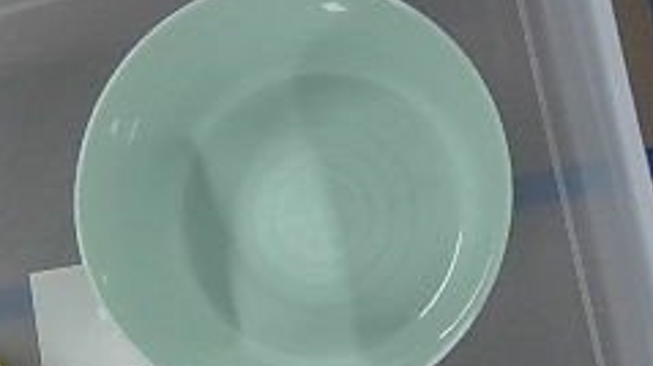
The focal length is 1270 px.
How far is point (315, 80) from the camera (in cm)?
38.6
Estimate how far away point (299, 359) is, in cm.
38.0
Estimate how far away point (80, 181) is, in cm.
35.3
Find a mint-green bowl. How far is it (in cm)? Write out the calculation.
Location: (296, 167)
Edges: (77, 196), (509, 196)
Apparent size = 509 - 77 = 432 px
True size ≈ 12.1 cm
Depth = focal length × true size / apparent size = 1270 × 12.1 / 432 = 35.6 cm
